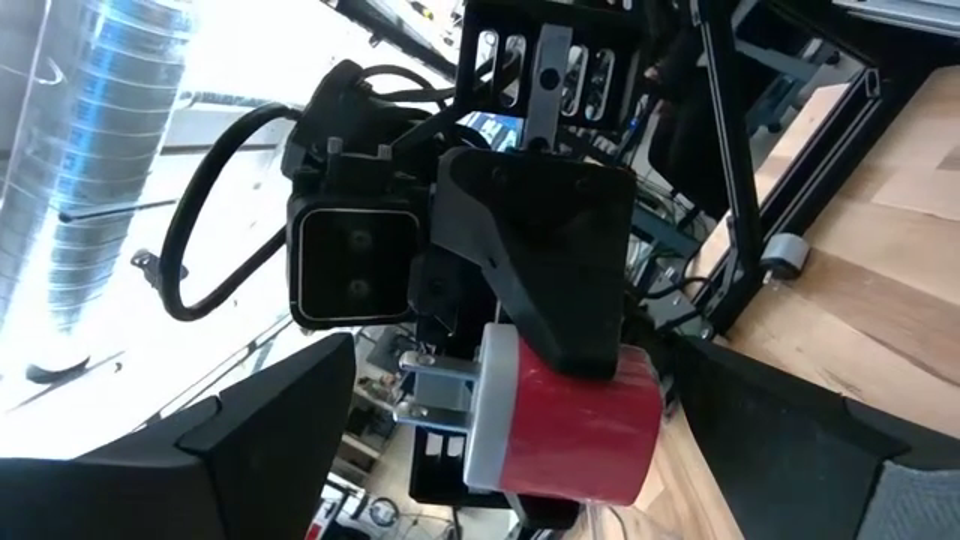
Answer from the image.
Is the separation between the charger @ (578, 413) and the tool tip below 0.05 m? Write 1 for yes and 0 for no.
1
